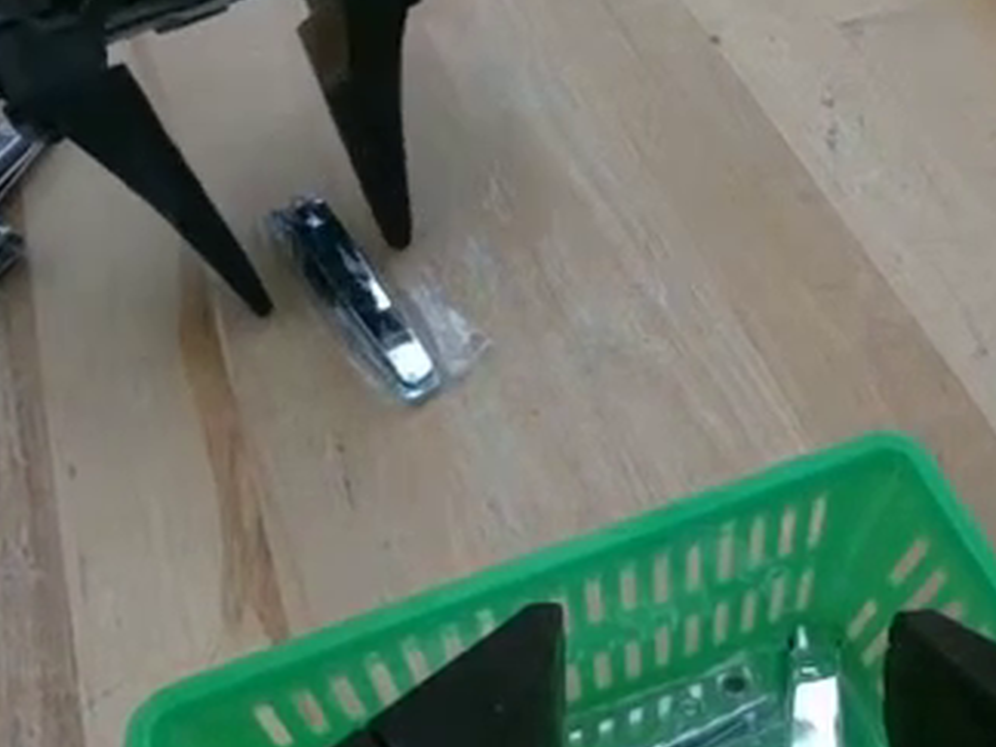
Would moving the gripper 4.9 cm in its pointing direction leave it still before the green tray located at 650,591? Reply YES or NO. YES
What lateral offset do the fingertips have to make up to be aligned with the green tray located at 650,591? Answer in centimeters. left: 0.5
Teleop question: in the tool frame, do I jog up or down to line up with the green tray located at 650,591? down
